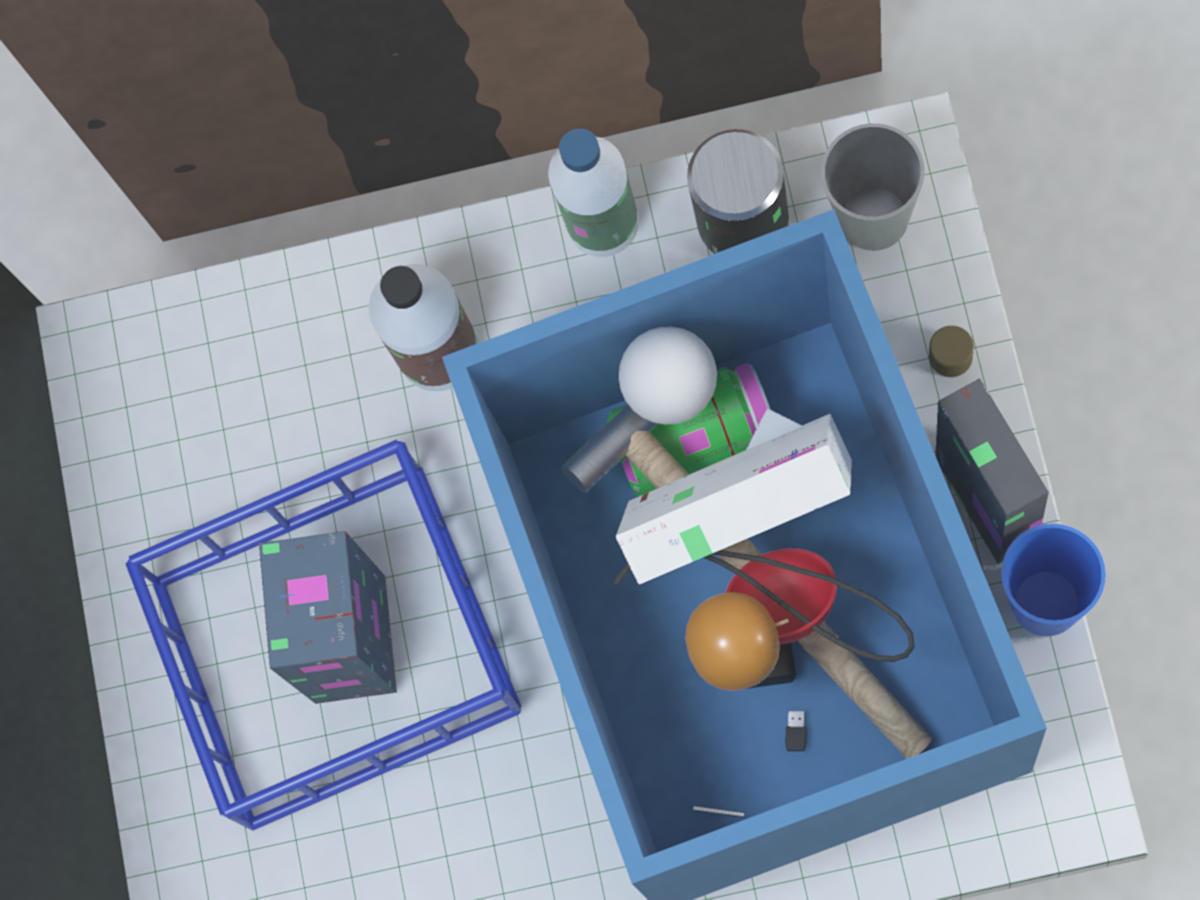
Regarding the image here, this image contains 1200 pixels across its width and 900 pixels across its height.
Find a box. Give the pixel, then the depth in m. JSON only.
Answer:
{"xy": [735, 499], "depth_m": 1.870}

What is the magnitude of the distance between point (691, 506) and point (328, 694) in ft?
1.222

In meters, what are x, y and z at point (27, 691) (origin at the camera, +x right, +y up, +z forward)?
(-0.411, -0.173, 1.941)

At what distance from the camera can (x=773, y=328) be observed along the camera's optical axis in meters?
2.105

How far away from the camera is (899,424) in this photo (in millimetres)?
1904

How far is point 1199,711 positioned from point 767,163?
0.905 meters

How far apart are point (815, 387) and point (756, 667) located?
31.0 centimetres

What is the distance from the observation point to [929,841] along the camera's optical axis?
2.034 meters

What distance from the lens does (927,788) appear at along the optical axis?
6.262 ft

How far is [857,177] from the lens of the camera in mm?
2143

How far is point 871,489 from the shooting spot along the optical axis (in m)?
2.105

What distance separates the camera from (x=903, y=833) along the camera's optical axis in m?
2.038

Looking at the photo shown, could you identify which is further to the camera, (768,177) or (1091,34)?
(1091,34)

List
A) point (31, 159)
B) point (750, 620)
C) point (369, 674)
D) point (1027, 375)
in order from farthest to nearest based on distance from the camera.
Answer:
point (31, 159), point (1027, 375), point (369, 674), point (750, 620)

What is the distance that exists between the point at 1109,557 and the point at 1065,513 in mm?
63

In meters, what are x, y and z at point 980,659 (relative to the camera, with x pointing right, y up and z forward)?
(0.276, -0.152, 1.959)

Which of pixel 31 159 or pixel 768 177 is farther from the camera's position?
pixel 31 159

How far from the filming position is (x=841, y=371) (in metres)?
2.131

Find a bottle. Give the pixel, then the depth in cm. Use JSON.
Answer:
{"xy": [420, 323], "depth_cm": 203.6}
